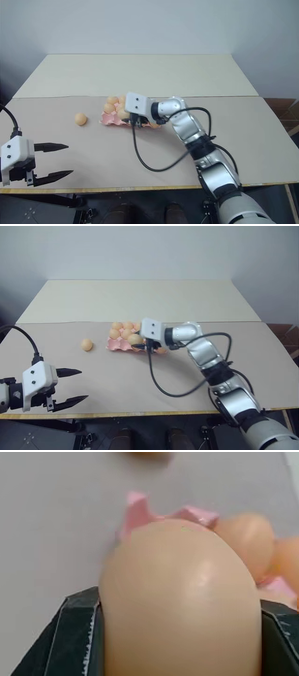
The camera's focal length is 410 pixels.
### Which object, point x=284, y=640 or point x=233, y=476, has more distance to the camera?
Point x=233, y=476

### Estimate how far from the lens the egg at x=179, y=633 is.
Roughly 7.7cm

### Point x=169, y=593 — depth?
Roughly 8.1cm

### Estimate the real-world distance between the egg at x=179, y=633 and point x=222, y=561.
Roughly 2.0cm

### Could you estimate how far point x=171, y=614 is from the camera?
Roughly 7.9cm

